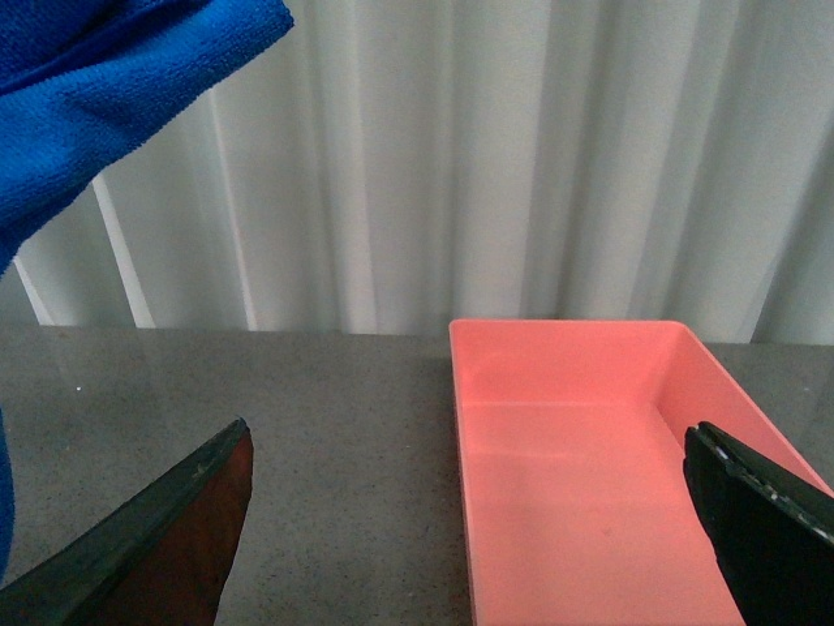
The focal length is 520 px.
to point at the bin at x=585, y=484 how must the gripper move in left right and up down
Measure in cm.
right 14.6, down 30.1
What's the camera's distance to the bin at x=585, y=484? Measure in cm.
47.6
